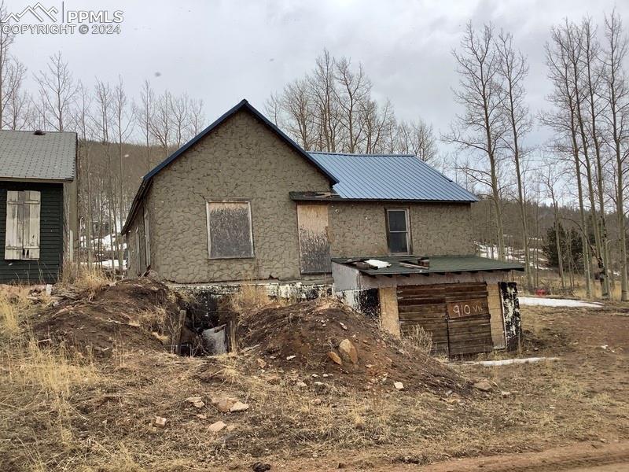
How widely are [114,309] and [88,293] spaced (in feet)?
6.77

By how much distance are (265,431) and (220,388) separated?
54.0 inches

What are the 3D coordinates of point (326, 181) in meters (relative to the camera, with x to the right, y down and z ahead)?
(0.41, -1.82, 15.46)

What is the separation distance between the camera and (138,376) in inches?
267

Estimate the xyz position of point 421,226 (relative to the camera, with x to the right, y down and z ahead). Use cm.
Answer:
(395, -34, 1727)

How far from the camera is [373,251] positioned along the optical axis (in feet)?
54.1

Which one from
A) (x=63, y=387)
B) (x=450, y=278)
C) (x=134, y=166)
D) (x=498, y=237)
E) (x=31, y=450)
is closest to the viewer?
(x=31, y=450)

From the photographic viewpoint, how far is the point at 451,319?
14867 millimetres

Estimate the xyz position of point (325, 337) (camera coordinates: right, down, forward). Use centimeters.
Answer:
(20, 182, 830)

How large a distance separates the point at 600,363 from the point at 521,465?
852 cm

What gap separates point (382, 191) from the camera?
17.2 m

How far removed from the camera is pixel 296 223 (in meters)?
15.1

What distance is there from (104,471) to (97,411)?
4.30 feet

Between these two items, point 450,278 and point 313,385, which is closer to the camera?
point 313,385

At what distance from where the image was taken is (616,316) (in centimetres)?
1858

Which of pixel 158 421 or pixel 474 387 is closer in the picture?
pixel 158 421

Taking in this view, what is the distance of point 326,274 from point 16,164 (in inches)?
419

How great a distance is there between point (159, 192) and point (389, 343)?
27.2 ft

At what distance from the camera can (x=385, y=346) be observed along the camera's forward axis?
8852 millimetres

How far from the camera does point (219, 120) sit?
14.3m

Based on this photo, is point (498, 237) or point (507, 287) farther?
point (498, 237)

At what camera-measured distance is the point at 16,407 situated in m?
5.69

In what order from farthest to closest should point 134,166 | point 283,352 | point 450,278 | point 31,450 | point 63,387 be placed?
point 134,166
point 450,278
point 283,352
point 63,387
point 31,450
